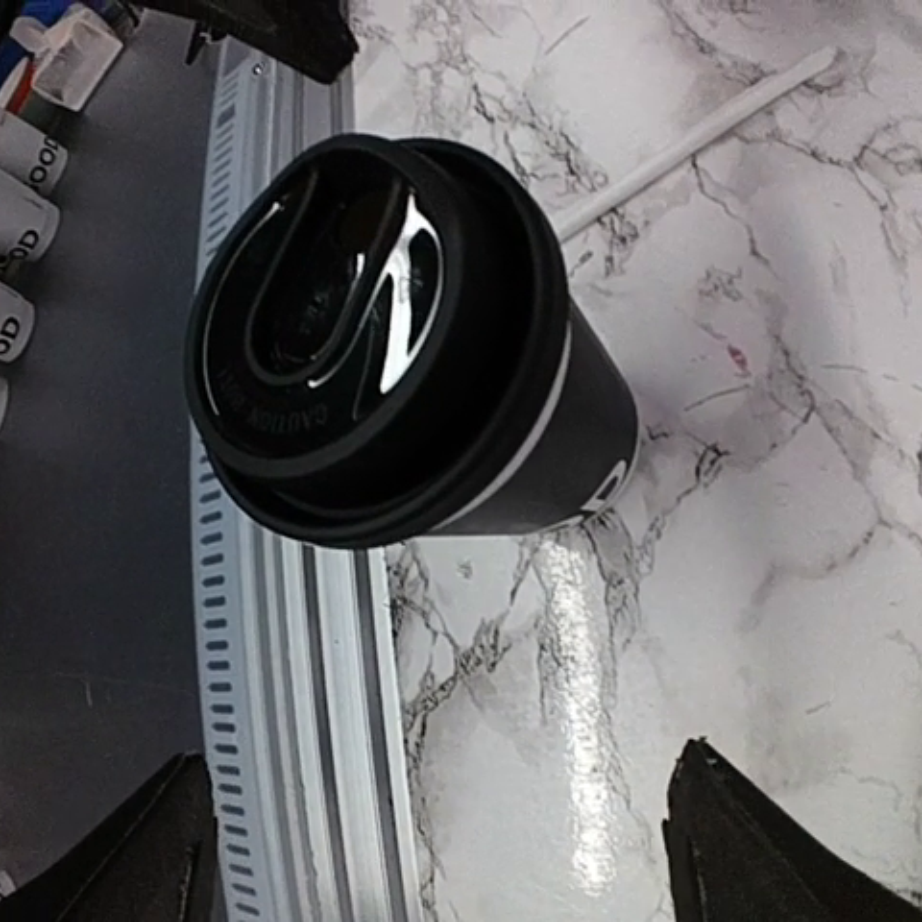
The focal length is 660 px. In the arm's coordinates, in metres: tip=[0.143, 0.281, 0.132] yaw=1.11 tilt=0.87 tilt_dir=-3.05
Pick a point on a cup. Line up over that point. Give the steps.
Cup: pixel (402, 379)
Spot straight below the gripper: (642, 701)
Error right in the picture ≈ -0.002 m
Error up in the picture ≈ 0.065 m
Picture right, in the arm's axes = (cos(yaw), sin(yaw)) = (cos(1.11), sin(1.11)) = (0.445, 0.896)
Picture up, in the arm's axes = (-sin(yaw), cos(yaw)) = (-0.896, 0.445)
Move = error right × picture right + error up × picture up = -0.002 × (0.445, 0.896) + 0.065 × (-0.896, 0.445) = (-0.059, 0.027) m
Target = tip + move = (0.143, 0.281) + (-0.059, 0.027) = (0.084, 0.308) m
Distance to move = √((-0.059)² + 0.027²) = 0.065 m
Lined up before moving (within 0.02 m)? 0.065 ≥ 0.02, so no
